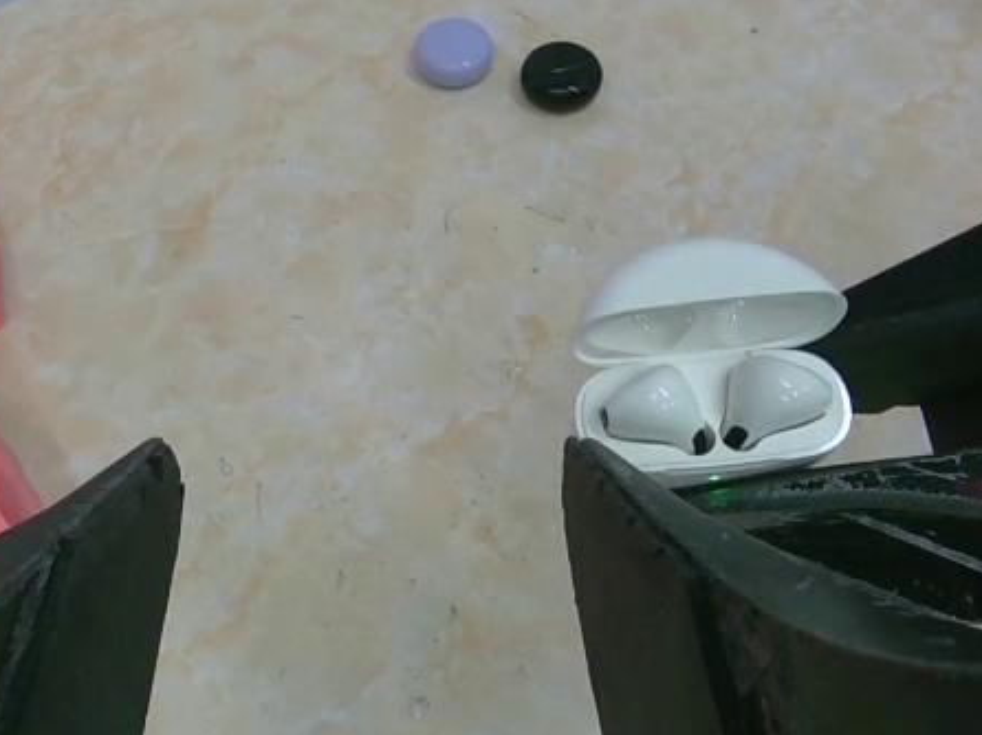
Question: Which side of the pale earbud at (657, 410) is its near side to the gripper, left or right, as the camera sees it?
Answer: left

Question: Cutting the print down the middle and keeping only the left piece, would you still have most of the white charging case at (696, 304)?
Answer: no

